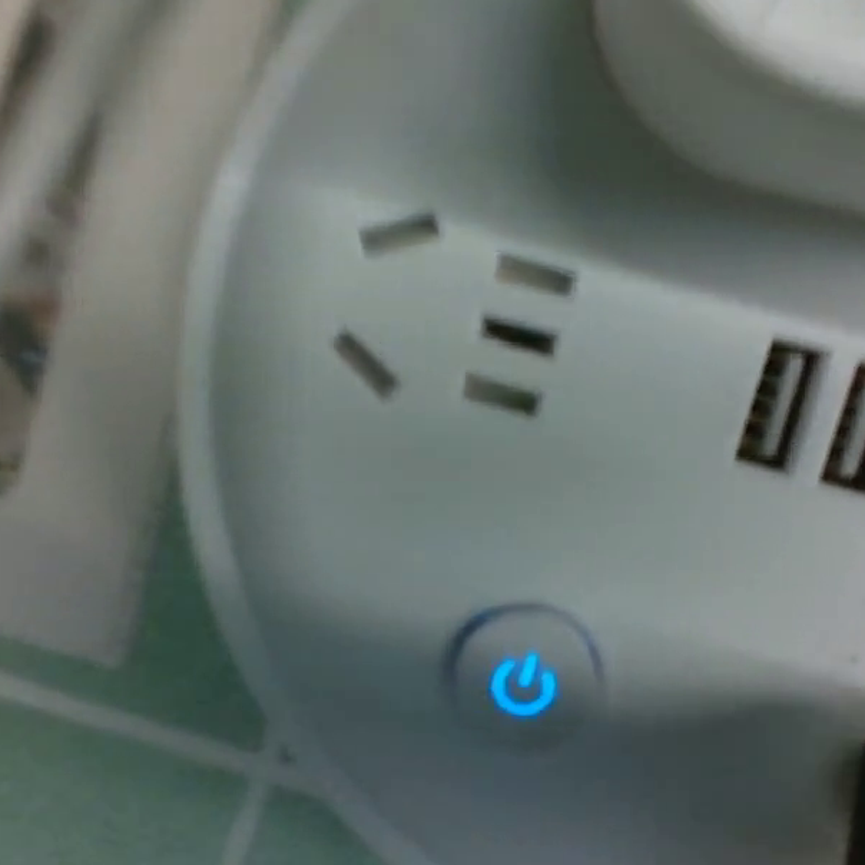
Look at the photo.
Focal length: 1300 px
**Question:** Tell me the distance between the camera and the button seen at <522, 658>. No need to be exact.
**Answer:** 14 cm.

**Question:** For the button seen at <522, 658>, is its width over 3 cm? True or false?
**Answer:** False.

